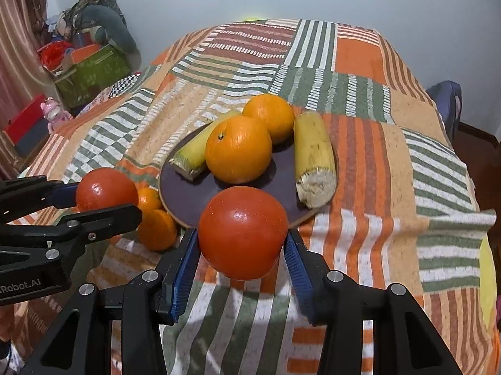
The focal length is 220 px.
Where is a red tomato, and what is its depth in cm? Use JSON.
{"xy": [243, 225], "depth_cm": 9.9}
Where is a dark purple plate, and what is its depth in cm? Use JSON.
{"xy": [184, 199], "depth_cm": 21.5}
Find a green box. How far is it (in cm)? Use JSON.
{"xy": [85, 79], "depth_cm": 103.0}
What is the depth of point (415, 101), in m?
0.307
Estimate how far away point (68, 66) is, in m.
0.945
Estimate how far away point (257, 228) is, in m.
0.099
